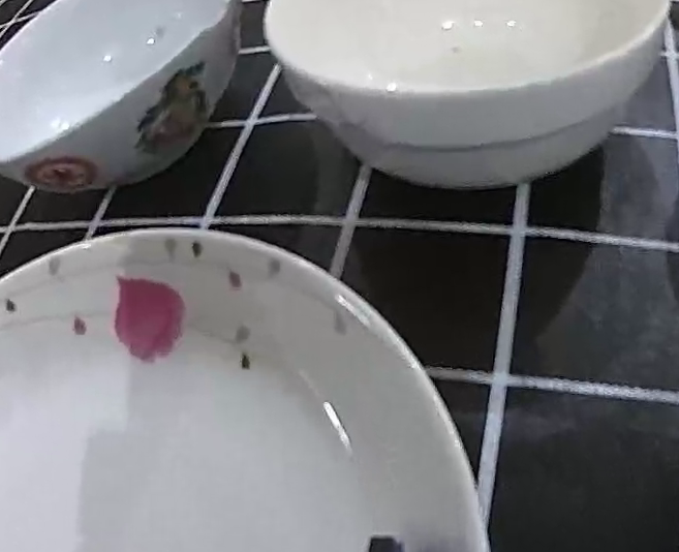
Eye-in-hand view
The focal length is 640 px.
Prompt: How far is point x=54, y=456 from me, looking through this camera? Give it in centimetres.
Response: 15.9 centimetres.

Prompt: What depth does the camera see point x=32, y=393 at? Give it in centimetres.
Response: 16.8 centimetres.

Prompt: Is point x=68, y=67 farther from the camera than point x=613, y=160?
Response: Yes.

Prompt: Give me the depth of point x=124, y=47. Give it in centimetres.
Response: 23.8 centimetres.

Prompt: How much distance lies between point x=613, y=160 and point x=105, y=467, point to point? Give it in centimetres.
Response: 16.9 centimetres.

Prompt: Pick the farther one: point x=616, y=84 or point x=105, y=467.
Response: Point x=105, y=467.

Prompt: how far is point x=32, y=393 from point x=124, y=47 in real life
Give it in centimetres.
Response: 14.4 centimetres.

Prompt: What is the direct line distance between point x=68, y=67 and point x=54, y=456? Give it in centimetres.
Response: 15.6 centimetres.

